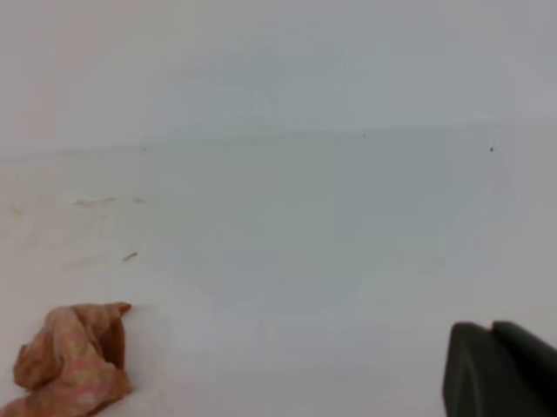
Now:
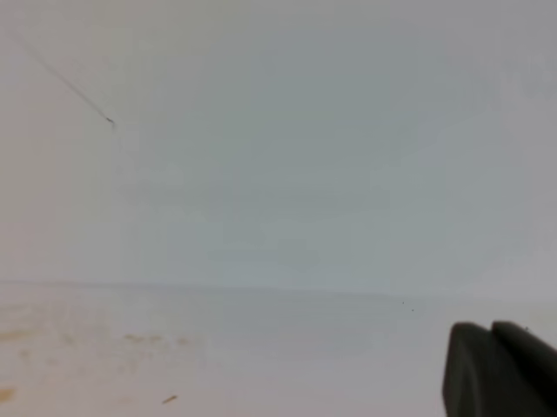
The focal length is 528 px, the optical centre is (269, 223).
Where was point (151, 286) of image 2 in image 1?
[97, 149]
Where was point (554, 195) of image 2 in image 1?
out of view
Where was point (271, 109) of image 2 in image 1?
out of view
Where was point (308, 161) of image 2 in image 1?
out of view
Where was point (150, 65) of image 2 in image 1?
out of view
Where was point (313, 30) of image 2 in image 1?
out of view
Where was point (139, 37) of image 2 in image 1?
out of view
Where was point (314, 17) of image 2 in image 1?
out of view
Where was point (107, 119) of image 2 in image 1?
out of view
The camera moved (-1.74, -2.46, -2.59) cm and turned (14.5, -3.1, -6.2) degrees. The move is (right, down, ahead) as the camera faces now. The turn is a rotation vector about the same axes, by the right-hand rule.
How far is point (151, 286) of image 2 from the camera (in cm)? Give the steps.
In image 1: (97, 149)
Lens distortion: small
With the camera's turn undone = (97, 149) rotated by (-14.5, 3.1, 6.2) degrees = (131, 267)
Shift in x = 131 - 151 = -20 px
Pixels from centre = 131 - 269 = -138 px
Depth = (focal length * move right - pixels from centre * move ahead) / shift = (528 * (-1.74) - (-138) * (-2.59)) / (-20) = (-918.72 - 357.42) / (-20) = -1276.14 / (-20) = 63.8 cm
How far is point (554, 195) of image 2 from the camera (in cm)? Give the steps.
In image 1: out of view, so can't triangulate
Depth by eye ≈ 61.4 cm
